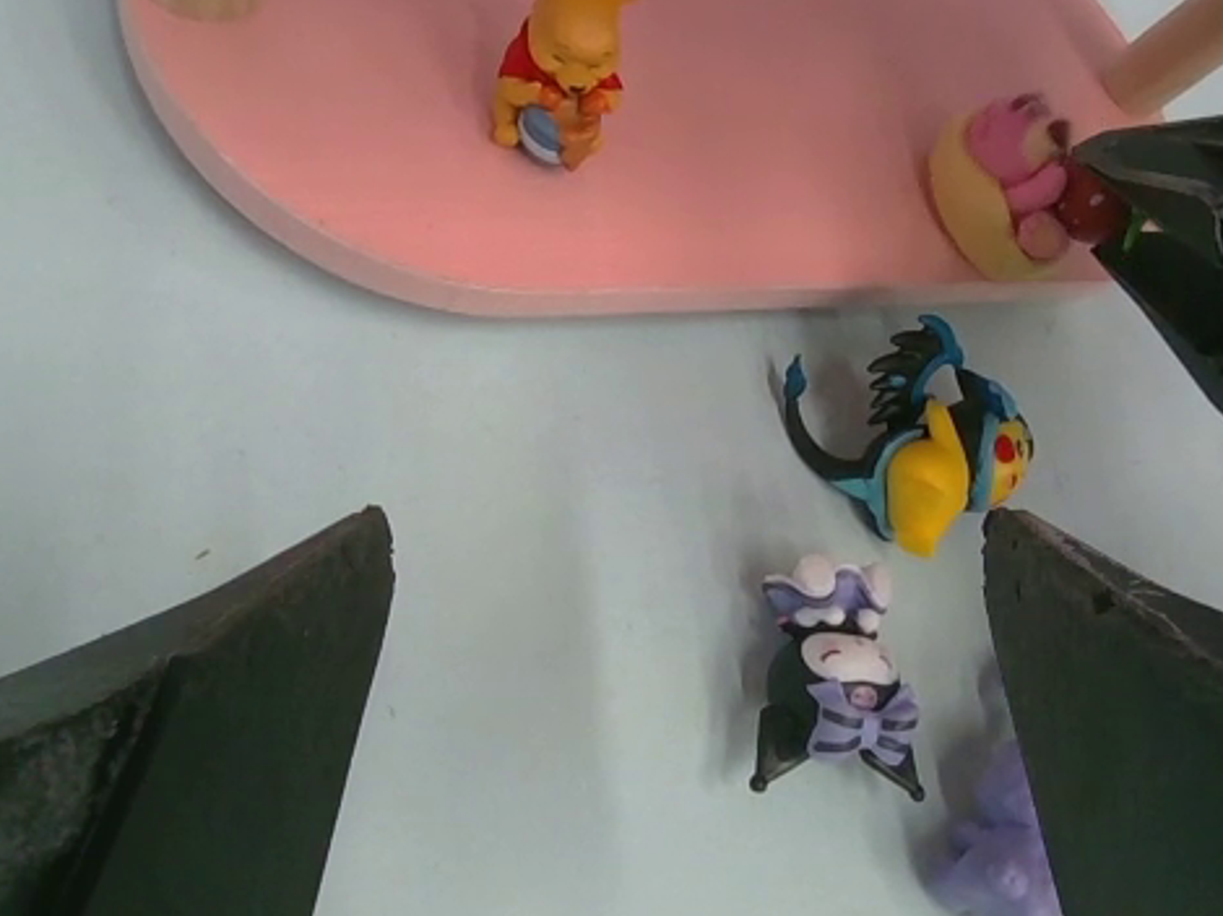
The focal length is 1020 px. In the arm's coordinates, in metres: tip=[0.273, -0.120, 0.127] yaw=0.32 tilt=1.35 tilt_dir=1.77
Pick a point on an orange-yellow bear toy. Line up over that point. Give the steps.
Orange-yellow bear toy: at (560, 81)
Spot straight below the gripper: (461, 675)
Gap right in the image ≈ -0.005 m, after correcting for the viewing angle (in raw pixels, the point is right of the landing spot)
Gap up in the image ≈ 0.133 m
Image right, in the arm's axes = (cos(yaw), sin(yaw)) = (cos(0.32), sin(0.32)) = (0.949, 0.315)
Image up, in the arm's axes = (-sin(yaw), cos(yaw)) = (-0.315, 0.949)
Move = gap right * image right + gap up * image up = -0.005 * (0.949, 0.315) + 0.133 * (-0.315, 0.949) = (-0.047, 0.125) m
New position = tip + move = (0.273, -0.120) + (-0.047, 0.125) = (0.226, 0.005) m
Length of the move = sqrt((-0.047)^2 + 0.125^2) = 0.134 m
Lined up already (within 0.02 m)? 0.134 >= 0.02, so no
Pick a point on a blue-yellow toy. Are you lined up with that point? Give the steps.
Blue-yellow toy: at (940, 459)
Spot straight below the gripper: (461, 675)
Gap right in the image ≈ 0.127 m
Gap up in the image ≈ 0.068 m
Image right, in the arm's axes = (cos(yaw), sin(yaw)) = (cos(0.32), sin(0.32)) = (0.949, 0.315)
Image up, in the arm's axes = (-sin(yaw), cos(yaw)) = (-0.315, 0.949)
Move = gap right * image right + gap up * image up = 0.127 * (0.949, 0.315) + 0.068 * (-0.315, 0.949) = (0.099, 0.105) m
New position = tip + move = (0.273, -0.120) + (0.099, 0.105) = (0.372, -0.015) m
Length of the move = sqrt(0.099^2 + 0.105^2) = 0.144 m
Lined up (within 0.02 m)? 0.144 >= 0.02, so no
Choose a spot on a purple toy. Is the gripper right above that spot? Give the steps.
Purple toy: at (1000, 880)
Spot straight below the gripper: (461, 675)
Gap right in the image ≈ 0.138 m
Gap up in the image ≈ -0.046 m
Image right, in the arm's axes = (cos(yaw), sin(yaw)) = (cos(0.32), sin(0.32)) = (0.949, 0.315)
Image up, in the arm's axes = (-sin(yaw), cos(yaw)) = (-0.315, 0.949)
Move = gap right * image right + gap up * image up = 0.138 * (0.949, 0.315) + (-0.046) * (-0.315, 0.949) = (0.145, 0.000) m
New position = tip + move = (0.273, -0.120) + (0.145, 0.000) = (0.418, -0.120) m
Length of the move = sqrt(0.145^2 + 0.000^2) = 0.145 m
Lined up (within 0.02 m)? 0.145 >= 0.02, so no
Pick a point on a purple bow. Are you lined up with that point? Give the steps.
Purple bow: at (844, 729)
Spot straight below the gripper: (461, 675)
Gap right in the image ≈ 0.090 m
Gap up in the image ≈ -0.011 m
Image right, in the arm's axes = (cos(yaw), sin(yaw)) = (cos(0.32), sin(0.32)) = (0.949, 0.315)
Image up, in the arm's axes = (-sin(yaw), cos(yaw)) = (-0.315, 0.949)
Move = gap right * image right + gap up * image up = 0.090 * (0.949, 0.315) + (-0.011) * (-0.315, 0.949) = (0.089, 0.018) m
New position = tip + move = (0.273, -0.120) + (0.089, 0.018) = (0.362, -0.102) m
Length of the move = sqrt(0.089^2 + 0.018^2) = 0.091 m
Lined up (within 0.02 m)? 0.091 >= 0.02, so no
